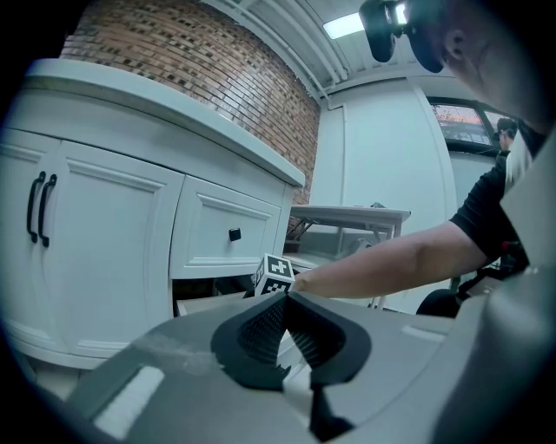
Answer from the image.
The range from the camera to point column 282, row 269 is 26.0 centimeters.
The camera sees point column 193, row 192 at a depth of 24.5 centimeters.
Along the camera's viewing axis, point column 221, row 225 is 30.4 centimeters out.
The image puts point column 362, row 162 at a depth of 103.5 centimeters.
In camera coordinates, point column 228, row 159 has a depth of 29.0 centimeters.
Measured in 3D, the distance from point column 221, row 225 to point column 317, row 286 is 25.9 centimeters.
